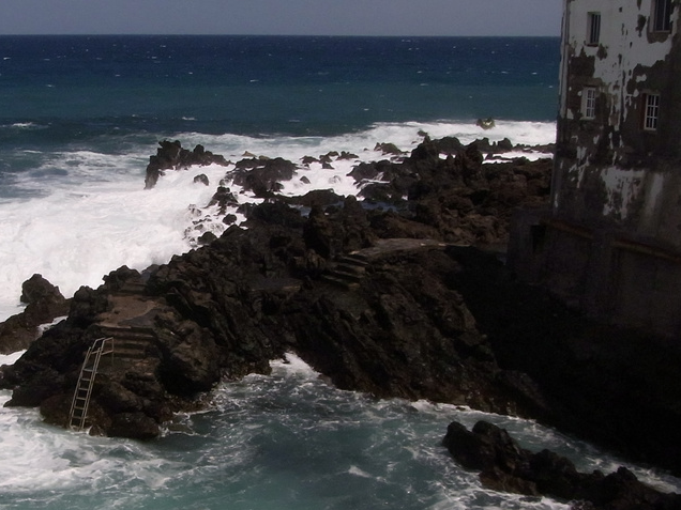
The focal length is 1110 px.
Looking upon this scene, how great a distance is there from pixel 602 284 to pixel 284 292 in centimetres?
841

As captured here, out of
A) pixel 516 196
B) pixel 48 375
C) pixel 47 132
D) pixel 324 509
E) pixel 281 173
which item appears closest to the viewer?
pixel 324 509

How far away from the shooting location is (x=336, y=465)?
2257cm

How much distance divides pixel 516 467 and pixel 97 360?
375 inches

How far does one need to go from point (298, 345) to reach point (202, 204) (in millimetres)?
15275

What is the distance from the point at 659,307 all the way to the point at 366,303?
704 centimetres

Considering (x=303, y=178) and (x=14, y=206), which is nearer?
(x=14, y=206)

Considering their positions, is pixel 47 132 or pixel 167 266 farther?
pixel 47 132

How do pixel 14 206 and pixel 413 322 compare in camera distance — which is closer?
pixel 413 322

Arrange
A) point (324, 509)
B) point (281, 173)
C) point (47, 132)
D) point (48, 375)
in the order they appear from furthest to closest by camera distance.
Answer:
point (47, 132)
point (281, 173)
point (48, 375)
point (324, 509)

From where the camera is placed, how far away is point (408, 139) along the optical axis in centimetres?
6549

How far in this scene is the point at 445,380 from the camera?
2677cm

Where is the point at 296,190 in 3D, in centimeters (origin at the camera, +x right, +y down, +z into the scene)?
(-191, -270, 4716)

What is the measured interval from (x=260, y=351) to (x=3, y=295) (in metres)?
9.32

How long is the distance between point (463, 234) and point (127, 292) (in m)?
10.9

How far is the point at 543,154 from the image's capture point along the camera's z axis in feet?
186

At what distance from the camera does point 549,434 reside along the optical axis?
25.0 metres

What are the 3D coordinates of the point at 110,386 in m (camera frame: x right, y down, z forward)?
(-5.07, 2.91, 24.04)

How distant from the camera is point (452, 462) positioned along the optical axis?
22.8m

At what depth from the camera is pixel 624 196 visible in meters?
26.5

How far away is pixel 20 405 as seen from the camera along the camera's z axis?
975 inches

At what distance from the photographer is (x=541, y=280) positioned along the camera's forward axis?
2872 cm

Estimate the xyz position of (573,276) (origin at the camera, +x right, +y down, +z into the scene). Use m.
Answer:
(5.52, 0.55, 27.68)
